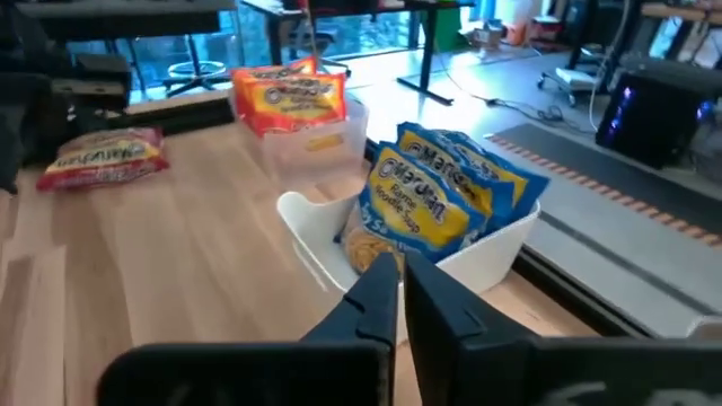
Prompt: Find the depth of the spot at (669, 41). Use feet.
Response: 8.8

Prompt: From the viewpoint of this shot, is the spot at (660, 143) under 4 feet away?
Response: No

Prompt: Next: depth of the spot at (557, 181) minus depth of the spot at (107, 200). Use feet.
Response: 5.5

Prompt: Kindly provide the distance between the spot at (107, 200) and the spot at (405, 106). Use feet.
Response: 9.2

Prompt: Based on this photo, what's the distance between the spot at (487, 24) and the spot at (557, 181) (feet)?
Response: 10.6

